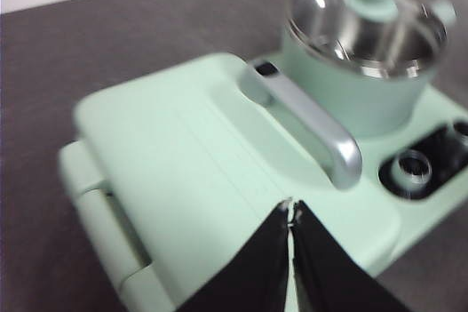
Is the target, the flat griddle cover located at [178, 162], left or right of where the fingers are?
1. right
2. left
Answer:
2
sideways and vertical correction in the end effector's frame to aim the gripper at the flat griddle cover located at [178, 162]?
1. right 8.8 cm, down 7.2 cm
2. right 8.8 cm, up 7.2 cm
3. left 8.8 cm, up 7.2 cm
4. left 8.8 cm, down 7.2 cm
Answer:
4
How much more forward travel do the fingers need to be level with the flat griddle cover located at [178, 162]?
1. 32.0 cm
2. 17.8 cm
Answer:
2
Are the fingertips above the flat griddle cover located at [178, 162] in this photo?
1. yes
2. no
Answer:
2
